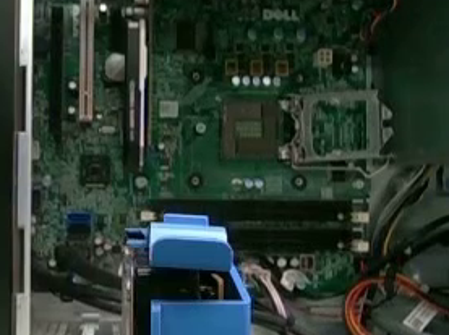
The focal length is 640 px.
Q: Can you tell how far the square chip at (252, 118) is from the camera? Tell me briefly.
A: It's roughly 45.8 centimeters from the lens.
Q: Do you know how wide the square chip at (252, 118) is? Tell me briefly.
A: About 4.0 centimeters.
